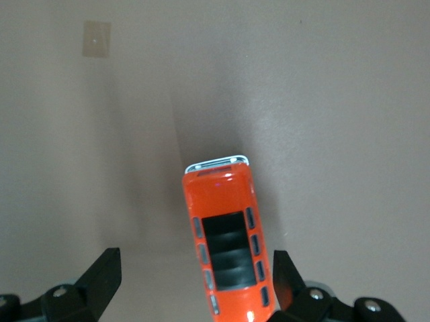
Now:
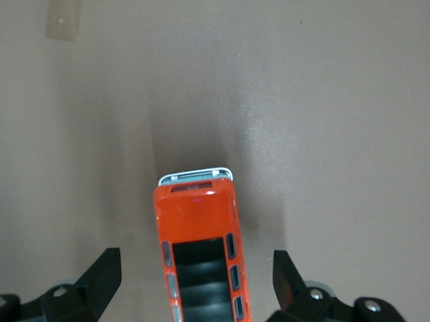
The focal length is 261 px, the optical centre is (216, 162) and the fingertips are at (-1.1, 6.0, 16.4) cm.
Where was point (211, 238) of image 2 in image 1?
[233, 212]
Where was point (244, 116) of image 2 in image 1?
[255, 109]
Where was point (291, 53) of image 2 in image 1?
[294, 50]
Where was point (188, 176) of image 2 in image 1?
[210, 164]
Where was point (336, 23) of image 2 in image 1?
[332, 19]
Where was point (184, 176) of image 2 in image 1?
[206, 164]
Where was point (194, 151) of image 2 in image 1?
[213, 143]
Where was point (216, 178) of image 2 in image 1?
[234, 163]
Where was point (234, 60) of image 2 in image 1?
[243, 61]
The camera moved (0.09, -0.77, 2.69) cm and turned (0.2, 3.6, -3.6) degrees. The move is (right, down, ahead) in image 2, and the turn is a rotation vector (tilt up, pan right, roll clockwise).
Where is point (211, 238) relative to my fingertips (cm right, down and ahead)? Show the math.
In image 1: (233, 212)
Lens distortion: small
Without the rotation = (233, 212) rotated by (-0.2, -3.6, 3.6) degrees = (213, 213)
Disparity in y = 213 - 238 = -25 px
Pixels from centre = 213 - 162 = 51 px
Depth = (focal length * move down - pixels from centre * move ahead) / disparity = (261 * (-0.77) - 51 * 2.69) / (-25) = (-200.97 - 137.19) / (-25) = -338.16 / (-25) = 13.5 cm
Right of the camera = (x - centre x) * depth / focal length = (211 - 216) * 13.5 / 261 = -0.3 cm
Down from the camera = (y - centre y) * depth / focal length = (238 - 162) * 13.5 / 261 = 3.9 cm
Offset = (right, down, depth) - fingertips = (-0.3, 3.9, 13.5) - (-1.1, 6.0, 16.4) = (0.8, -2.1, -2.9) cm
Between the fingers? no
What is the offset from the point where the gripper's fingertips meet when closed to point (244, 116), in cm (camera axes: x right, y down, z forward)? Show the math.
In image 1: (255, 109)
Lens distortion: small
Without the rotation = (255, 109) rotated by (-0.2, -3.6, 3.6) degrees = (242, 112)
Disparity in y = 112 - 116 = -4 px, too small to triangulate
Estimated depth: about 18.5 cm
Right of the camera = (x - centre x) * depth / focal length = (244 - 216) * 18.5 / 261 = 2.0 cm
Down from the camera = (y - centre y) * depth / focal length = (116 - 162) * 18.5 / 261 = -3.3 cm
Offset = (right, down, depth) - fingertips = (2.0, -3.3, 18.5) - (-1.1, 6.0, 16.4) = (3.1, -9.3, 2.1) cm
Between the fingers? no
